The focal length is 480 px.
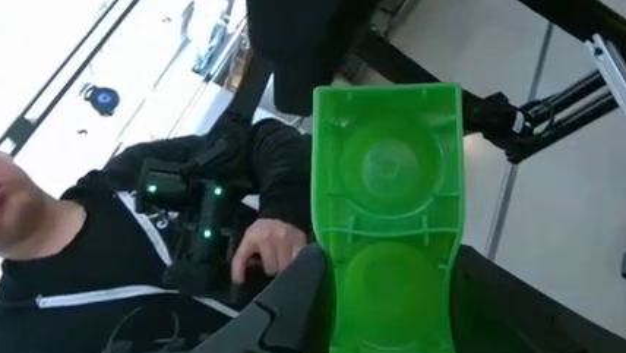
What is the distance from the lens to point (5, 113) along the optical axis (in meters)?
2.421

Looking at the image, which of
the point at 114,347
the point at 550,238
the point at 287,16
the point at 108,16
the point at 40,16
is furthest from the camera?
the point at 108,16

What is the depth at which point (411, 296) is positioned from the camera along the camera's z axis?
100 mm

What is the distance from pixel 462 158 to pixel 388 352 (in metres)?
0.045

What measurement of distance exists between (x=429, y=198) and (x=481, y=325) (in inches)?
1.23

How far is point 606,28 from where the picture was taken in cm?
50.2

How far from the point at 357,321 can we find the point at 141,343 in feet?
1.913

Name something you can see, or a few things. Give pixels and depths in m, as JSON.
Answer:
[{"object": "person", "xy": [51, 255], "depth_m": 0.646}]

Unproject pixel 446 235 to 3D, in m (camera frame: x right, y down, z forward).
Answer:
(0.029, 0.013, 0.099)

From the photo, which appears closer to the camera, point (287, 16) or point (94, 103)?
point (287, 16)

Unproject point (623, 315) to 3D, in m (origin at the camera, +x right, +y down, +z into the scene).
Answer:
(0.321, 0.143, 0.458)

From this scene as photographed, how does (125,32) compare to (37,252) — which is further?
(125,32)

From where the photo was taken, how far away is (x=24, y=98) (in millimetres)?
2480

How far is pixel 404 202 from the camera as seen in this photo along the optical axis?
101 millimetres

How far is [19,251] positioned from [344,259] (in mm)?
668

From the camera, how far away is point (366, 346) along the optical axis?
0.101 meters

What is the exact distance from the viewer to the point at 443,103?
0.101m

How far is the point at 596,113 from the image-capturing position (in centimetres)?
61.2
